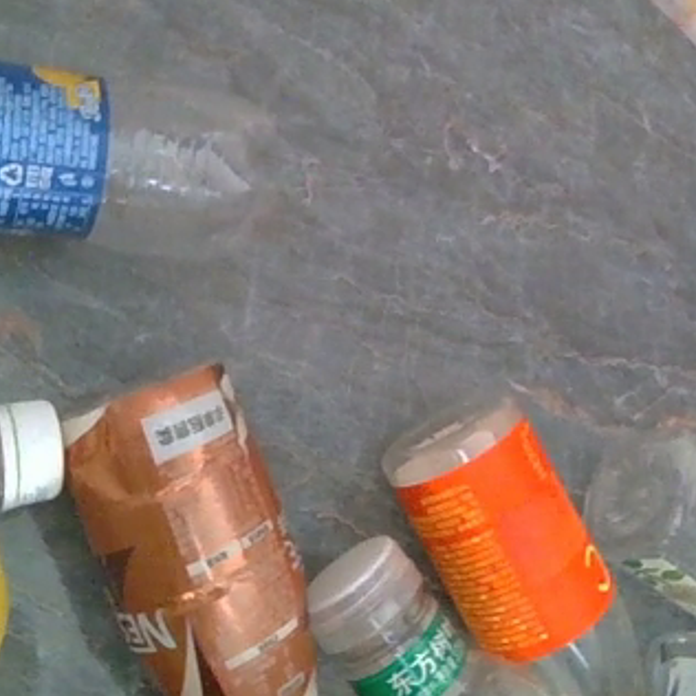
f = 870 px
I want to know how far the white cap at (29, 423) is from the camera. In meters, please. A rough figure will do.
0.25
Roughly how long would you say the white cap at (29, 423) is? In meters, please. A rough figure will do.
0.03
